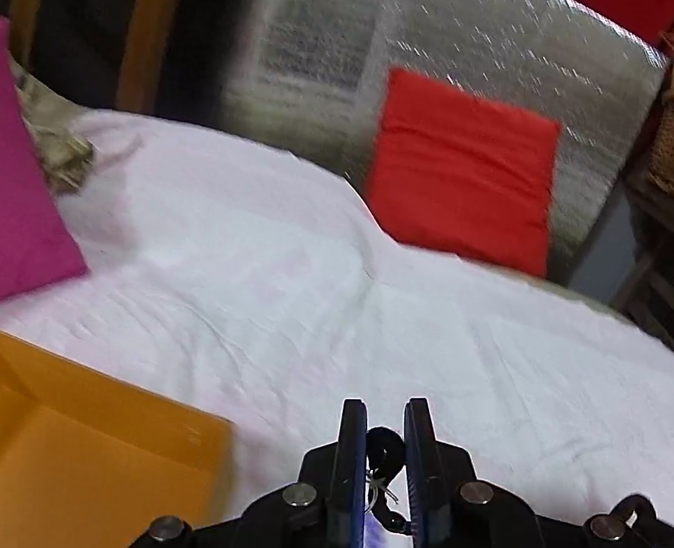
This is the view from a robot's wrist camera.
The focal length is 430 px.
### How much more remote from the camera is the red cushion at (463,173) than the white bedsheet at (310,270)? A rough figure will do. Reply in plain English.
The additional distance from the camera to the red cushion at (463,173), beyond the white bedsheet at (310,270), is 300 mm.

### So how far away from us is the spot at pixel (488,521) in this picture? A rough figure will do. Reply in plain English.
The spot at pixel (488,521) sits 63 mm from the camera.

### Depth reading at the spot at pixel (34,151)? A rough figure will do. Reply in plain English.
Judging by eye, the spot at pixel (34,151) is 381 mm from the camera.

